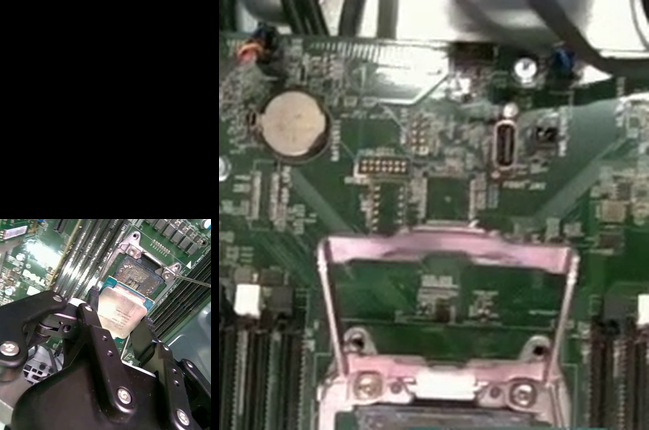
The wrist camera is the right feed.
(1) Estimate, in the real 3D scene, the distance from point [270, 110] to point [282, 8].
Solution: 43 mm
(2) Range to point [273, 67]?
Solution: 228 mm
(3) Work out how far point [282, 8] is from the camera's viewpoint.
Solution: 243 mm
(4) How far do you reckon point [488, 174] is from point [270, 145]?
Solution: 68 mm
